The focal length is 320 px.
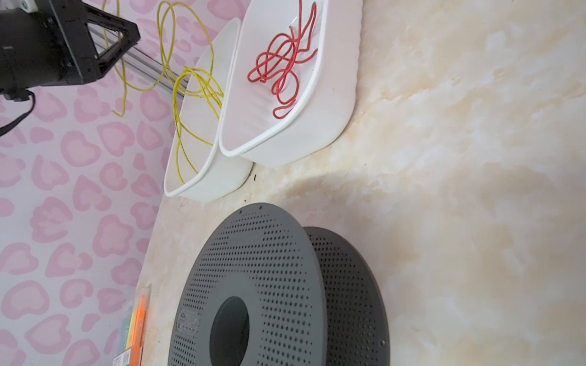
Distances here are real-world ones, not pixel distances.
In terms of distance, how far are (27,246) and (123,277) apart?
0.185m

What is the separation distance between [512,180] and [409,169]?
0.069m

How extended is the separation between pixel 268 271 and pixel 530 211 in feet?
0.529

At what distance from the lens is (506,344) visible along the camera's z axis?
15.7 centimetres

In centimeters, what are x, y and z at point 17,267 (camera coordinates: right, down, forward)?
(-52.8, 15.4, 58.5)

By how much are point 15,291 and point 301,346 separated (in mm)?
680

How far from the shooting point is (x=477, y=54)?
237 mm

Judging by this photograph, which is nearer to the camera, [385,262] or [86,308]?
[385,262]

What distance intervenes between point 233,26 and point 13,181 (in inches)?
20.05

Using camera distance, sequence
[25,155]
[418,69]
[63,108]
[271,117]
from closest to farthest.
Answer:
1. [418,69]
2. [271,117]
3. [25,155]
4. [63,108]

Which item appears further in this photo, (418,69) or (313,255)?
(418,69)

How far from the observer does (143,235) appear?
0.737 m

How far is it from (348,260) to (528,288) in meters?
0.119

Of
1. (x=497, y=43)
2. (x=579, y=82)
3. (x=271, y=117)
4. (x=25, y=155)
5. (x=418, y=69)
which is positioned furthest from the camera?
(x=25, y=155)

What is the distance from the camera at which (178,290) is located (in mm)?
475

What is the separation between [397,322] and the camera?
20.4 cm

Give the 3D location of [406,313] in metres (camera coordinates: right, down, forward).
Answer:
(0.075, 0.082, 0.201)

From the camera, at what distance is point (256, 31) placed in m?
0.446

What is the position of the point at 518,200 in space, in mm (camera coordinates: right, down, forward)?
(129, 10, 180)

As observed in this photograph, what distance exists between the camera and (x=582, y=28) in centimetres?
19.2

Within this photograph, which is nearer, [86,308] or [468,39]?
[468,39]

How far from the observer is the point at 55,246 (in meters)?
0.628

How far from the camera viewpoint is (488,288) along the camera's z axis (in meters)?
0.173
